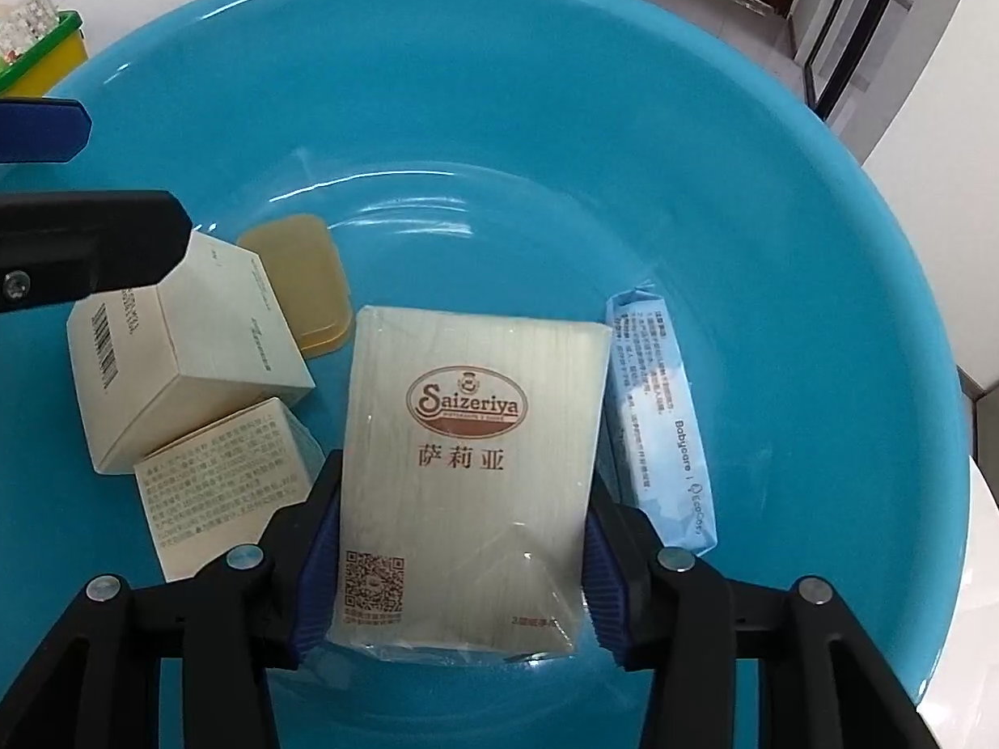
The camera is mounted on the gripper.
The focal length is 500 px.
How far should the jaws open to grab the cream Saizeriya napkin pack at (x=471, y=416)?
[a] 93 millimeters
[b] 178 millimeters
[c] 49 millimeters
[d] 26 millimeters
[c]
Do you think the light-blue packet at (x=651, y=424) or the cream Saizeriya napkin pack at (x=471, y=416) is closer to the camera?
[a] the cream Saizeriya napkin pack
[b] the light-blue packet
[a]
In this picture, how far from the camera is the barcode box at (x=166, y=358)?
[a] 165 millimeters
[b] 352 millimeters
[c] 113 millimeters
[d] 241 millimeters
[c]
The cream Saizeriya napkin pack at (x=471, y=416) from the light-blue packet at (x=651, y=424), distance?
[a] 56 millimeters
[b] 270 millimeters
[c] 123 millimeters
[a]
